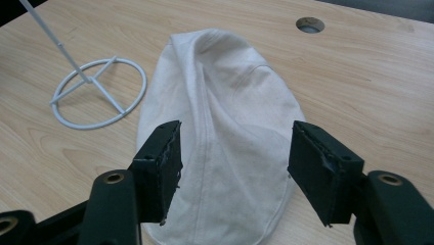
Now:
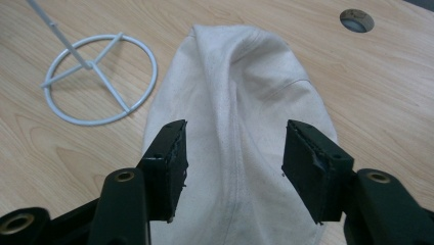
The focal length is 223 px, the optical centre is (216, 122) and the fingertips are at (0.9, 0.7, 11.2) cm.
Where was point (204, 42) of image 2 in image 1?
[178, 43]
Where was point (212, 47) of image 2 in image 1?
[183, 44]
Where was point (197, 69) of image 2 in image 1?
[176, 69]
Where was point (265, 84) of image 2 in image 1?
[233, 72]
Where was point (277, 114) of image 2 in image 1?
[248, 97]
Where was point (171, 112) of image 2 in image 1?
[158, 105]
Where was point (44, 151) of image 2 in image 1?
[52, 153]
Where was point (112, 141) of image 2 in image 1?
[110, 139]
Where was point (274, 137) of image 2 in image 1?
[248, 115]
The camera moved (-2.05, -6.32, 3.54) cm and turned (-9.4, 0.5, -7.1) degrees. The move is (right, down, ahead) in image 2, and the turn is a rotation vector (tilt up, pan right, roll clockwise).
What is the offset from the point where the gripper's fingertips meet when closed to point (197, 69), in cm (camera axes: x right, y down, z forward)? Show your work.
Match in image 1: (176, 69)
Lens distortion: small
With the camera's turn undone = (176, 69) rotated by (9.4, -0.5, 7.1) degrees = (181, 23)
Parallax in y = 23 - 69 = -46 px
Pixels from centre = 23 - 122 = -99 px
Depth = (focal length * move down - pixels from centre * move ahead) / parallax = (223 * (-6.32) - (-99) * 3.54) / (-46) = (-1409.36 - (-350.46)) / (-46) = -1058.9 / (-46) = 23.0 cm
Right of the camera = (x - centre x) * depth / focal length = (197 - 216) * 23.0 / 223 = -2.0 cm
Down from the camera = (y - centre y) * depth / focal length = (69 - 122) * 23.0 / 223 = -5.5 cm
Offset = (right, down, depth) - fingertips = (-2.0, -5.5, 23.0) - (0.9, 0.7, 11.2) = (-2.9, -6.2, 11.8) cm
Between the fingers? no
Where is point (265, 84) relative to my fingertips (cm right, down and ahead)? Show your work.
Match in image 1: (233, 72)
Lens distortion: small
With the camera's turn undone = (233, 72) rotated by (9.4, -0.5, 7.1) degrees = (241, 34)
Parallax in y = 34 - 84 = -50 px
Pixels from centre = 34 - 122 = -88 px
Depth = (focal length * move down - pixels from centre * move ahead) / parallax = (223 * (-6.32) - (-88) * 3.54) / (-50) = (-1409.36 - (-311.52)) / (-50) = -1097.84 / (-50) = 22.0 cm
Right of the camera = (x - centre x) * depth / focal length = (265 - 216) * 22.0 / 223 = 4.8 cm
Down from the camera = (y - centre y) * depth / focal length = (84 - 122) * 22.0 / 223 = -3.7 cm
Offset = (right, down, depth) - fingertips = (4.8, -3.7, 22.0) - (0.9, 0.7, 11.2) = (3.9, -4.4, 10.8) cm
Between the fingers? no
